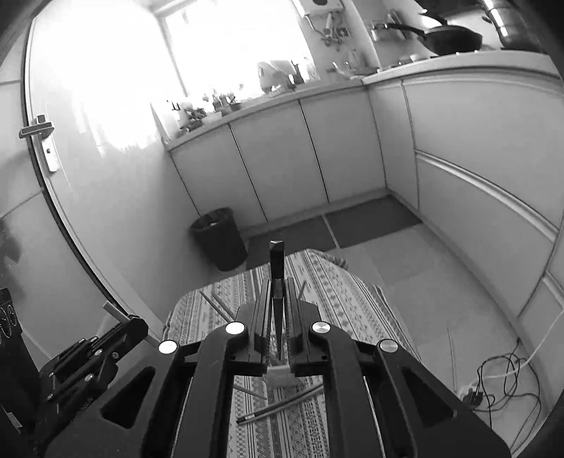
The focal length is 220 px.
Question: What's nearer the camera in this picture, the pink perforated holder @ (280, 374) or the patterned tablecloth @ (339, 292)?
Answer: pink perforated holder

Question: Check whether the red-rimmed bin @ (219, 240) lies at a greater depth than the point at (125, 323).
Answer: yes

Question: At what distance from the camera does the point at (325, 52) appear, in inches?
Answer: 49.2

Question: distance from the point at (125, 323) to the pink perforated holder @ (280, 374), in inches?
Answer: 11.0

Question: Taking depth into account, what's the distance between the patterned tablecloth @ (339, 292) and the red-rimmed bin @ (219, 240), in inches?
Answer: 30.8

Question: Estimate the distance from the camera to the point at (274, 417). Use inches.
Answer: 11.5

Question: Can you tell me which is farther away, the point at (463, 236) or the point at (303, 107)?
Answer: point at (303, 107)

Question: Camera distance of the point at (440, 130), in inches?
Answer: 21.5

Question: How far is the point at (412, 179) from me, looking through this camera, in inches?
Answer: 35.9

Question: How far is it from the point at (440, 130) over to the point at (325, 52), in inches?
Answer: 50.7

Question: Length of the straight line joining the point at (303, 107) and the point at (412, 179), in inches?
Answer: 27.0

